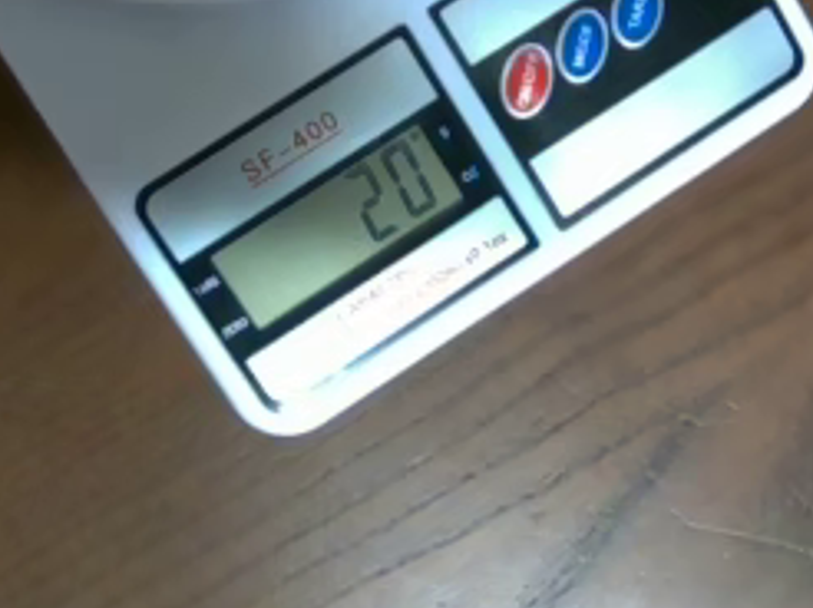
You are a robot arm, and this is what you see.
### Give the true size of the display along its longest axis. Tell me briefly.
Estimated 5.1 cm.

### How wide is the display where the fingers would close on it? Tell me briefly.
Around 1.9 cm across.

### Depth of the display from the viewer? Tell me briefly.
22.6 cm, roughly.

